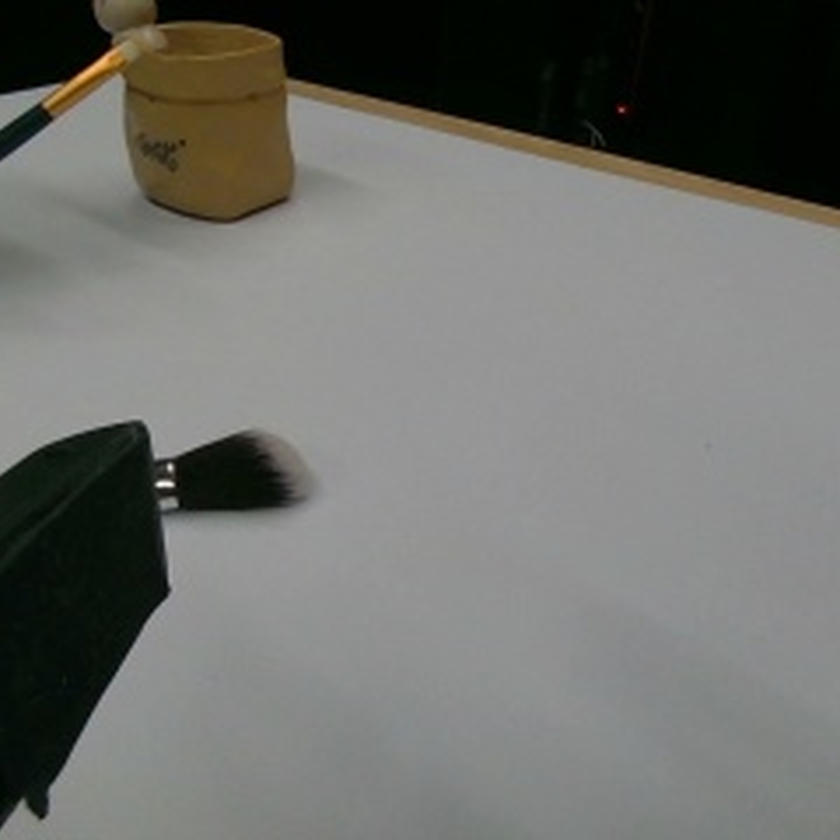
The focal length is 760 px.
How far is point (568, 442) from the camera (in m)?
0.244
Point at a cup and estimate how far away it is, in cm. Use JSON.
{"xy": [208, 131], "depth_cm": 35.0}
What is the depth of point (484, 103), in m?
1.486
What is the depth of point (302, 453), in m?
0.236
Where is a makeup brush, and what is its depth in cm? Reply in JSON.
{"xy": [243, 474], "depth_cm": 21.0}
